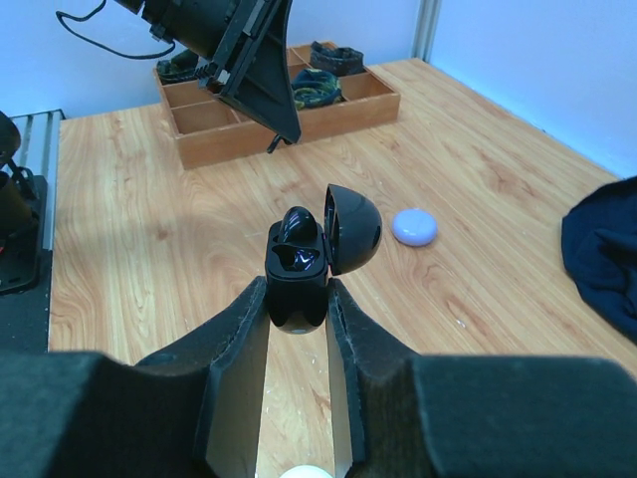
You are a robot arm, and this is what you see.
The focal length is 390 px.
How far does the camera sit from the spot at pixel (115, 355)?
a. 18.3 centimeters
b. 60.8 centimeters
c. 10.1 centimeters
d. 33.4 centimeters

d

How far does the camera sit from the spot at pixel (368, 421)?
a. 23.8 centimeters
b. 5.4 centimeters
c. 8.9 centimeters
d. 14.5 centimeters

b

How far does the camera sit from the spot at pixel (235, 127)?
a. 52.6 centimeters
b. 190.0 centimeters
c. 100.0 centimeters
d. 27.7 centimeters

a

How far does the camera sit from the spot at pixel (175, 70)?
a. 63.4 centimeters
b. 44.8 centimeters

a

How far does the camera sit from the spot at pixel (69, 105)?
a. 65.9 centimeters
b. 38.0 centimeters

a

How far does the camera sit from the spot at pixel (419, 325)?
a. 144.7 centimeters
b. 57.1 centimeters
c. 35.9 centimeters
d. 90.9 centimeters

c

